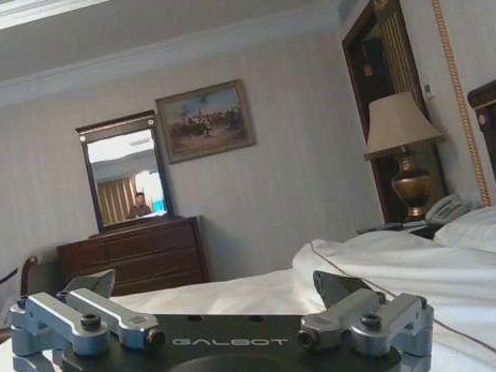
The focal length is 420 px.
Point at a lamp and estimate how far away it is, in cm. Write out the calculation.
Pixel: (399, 125)
Edges: (374, 100), (429, 185)
Apparent size = √((429 - 374)² + (185 - 100)²) = 101 px
Physical size ≈ 55.4 cm
Depth = focal length × physical size / apparent size = 420 × 55.4 / 101 = 230.4 cm
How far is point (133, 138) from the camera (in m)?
3.741
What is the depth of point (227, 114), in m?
3.711
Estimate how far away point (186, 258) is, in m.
3.205
